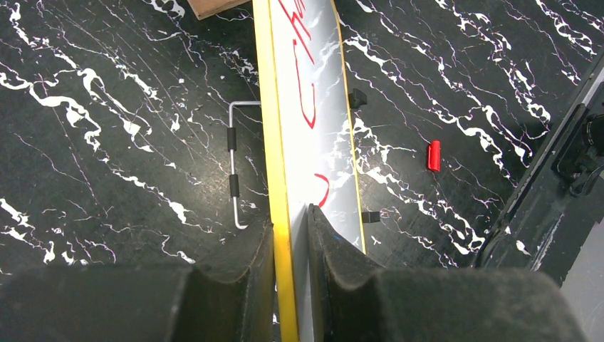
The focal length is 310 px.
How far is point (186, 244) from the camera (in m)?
0.350
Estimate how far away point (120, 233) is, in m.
0.338
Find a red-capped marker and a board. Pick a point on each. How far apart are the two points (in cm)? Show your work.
Red-capped marker: at (434, 146), depth ≈ 41.9 cm
Board: at (309, 142), depth ≈ 16.3 cm
Gap across the image ≈ 18.4 cm
Depth gap = 41.9 - 16.3 = 25.6 cm
Distance = √(gap across the image² + depth gap²) = √(18.4² + 25.6²) = 31.5 cm
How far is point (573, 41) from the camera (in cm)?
50.2
